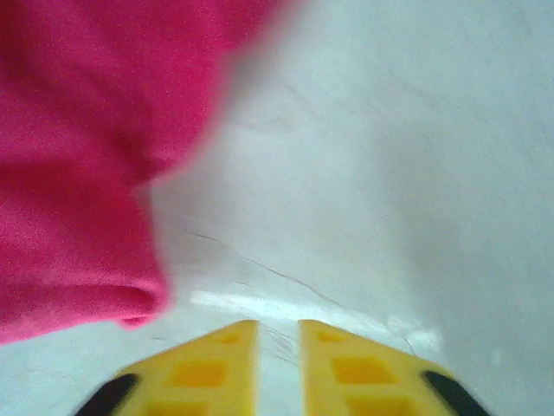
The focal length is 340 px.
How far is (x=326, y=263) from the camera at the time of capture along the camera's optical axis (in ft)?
0.433

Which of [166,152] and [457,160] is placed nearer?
[457,160]

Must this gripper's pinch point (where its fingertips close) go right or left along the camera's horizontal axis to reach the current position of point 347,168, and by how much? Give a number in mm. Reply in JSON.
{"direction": "right", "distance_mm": 26}

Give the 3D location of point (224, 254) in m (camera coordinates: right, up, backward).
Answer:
(-0.021, -0.019, -0.146)

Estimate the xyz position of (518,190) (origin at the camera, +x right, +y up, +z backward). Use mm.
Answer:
(78, 6, -108)

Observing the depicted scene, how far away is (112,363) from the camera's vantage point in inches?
7.00

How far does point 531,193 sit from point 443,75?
0.153 feet

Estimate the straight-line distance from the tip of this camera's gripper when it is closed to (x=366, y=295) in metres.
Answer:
0.050

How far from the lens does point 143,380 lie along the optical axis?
6.2 cm

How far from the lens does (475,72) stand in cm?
10.6

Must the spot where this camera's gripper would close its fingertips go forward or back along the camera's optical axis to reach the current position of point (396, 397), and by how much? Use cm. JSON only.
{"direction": "back", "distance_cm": 3.6}

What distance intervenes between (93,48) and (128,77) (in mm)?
17

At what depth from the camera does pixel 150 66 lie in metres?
0.129

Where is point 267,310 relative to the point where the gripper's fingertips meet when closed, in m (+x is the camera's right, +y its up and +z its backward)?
(-0.004, -0.008, -0.051)

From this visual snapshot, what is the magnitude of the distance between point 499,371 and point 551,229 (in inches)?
2.06

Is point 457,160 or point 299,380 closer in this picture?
point 457,160

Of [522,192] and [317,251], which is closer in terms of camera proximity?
[522,192]

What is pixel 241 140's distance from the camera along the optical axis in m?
0.135

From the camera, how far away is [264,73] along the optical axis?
0.128 meters

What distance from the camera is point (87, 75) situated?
134 mm

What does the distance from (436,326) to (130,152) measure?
5.35 inches

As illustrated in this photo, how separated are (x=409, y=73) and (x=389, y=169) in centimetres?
3.2

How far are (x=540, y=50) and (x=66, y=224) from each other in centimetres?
17.7

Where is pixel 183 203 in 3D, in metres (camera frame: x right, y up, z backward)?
(-0.039, 0.003, -0.149)

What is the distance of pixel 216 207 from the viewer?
14.4 cm
